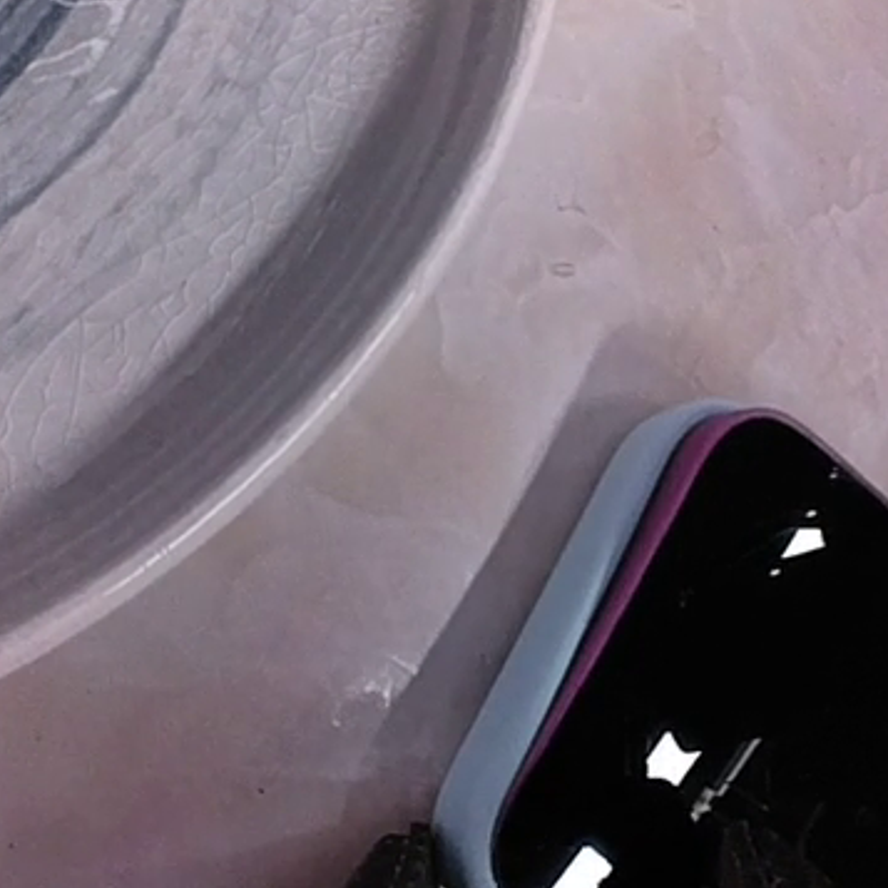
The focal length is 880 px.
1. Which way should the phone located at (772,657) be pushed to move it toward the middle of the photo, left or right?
Left.
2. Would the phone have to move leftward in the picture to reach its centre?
Yes.
